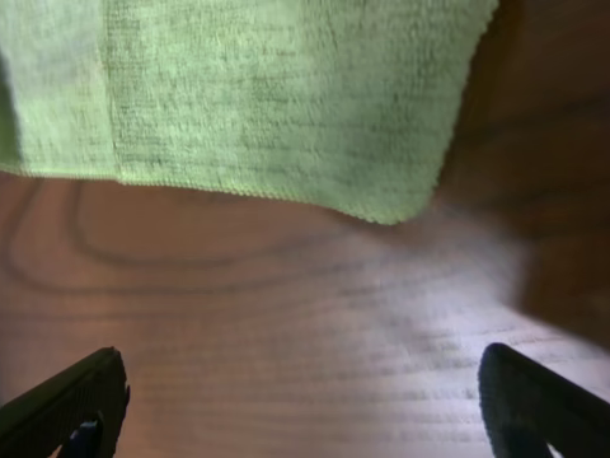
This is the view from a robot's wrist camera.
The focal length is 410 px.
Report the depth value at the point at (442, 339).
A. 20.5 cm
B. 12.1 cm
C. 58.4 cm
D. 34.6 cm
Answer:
B
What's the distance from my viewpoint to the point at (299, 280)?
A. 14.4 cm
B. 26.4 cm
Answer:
A
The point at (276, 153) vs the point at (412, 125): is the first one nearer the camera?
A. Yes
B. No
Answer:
B
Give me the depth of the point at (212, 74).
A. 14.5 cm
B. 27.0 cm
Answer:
A
